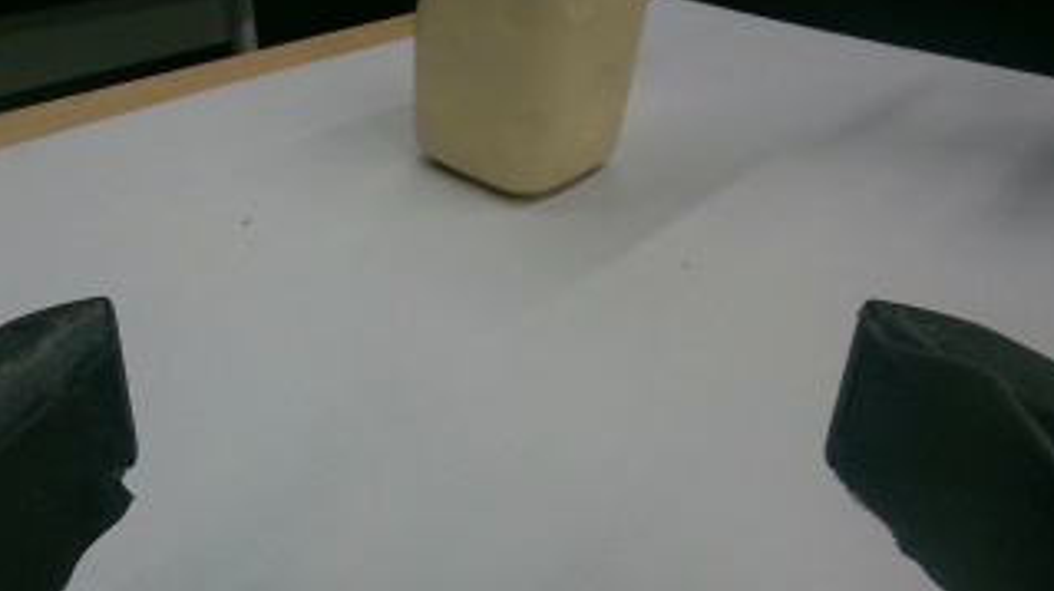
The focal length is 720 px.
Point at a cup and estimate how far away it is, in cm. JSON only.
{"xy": [533, 64], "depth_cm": 28.7}
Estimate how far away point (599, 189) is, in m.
0.346
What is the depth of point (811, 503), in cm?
20.2
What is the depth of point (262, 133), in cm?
38.3
